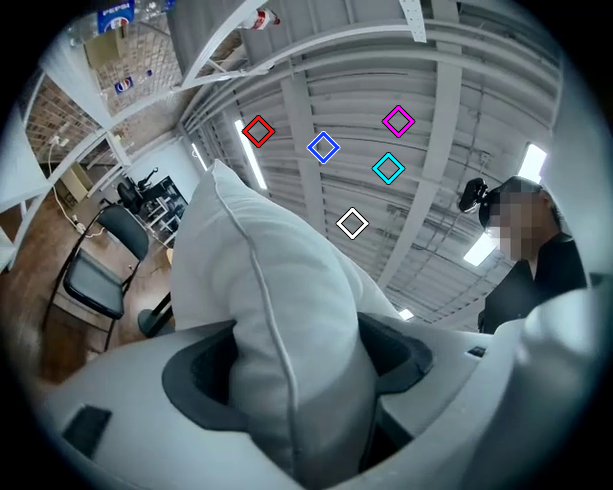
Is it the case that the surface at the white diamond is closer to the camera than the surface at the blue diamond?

no

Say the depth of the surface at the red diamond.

242 centimeters

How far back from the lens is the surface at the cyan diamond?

144 centimeters

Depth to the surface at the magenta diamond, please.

112 centimeters

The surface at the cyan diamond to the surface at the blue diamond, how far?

102 centimeters

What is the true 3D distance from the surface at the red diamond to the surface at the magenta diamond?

254 centimeters

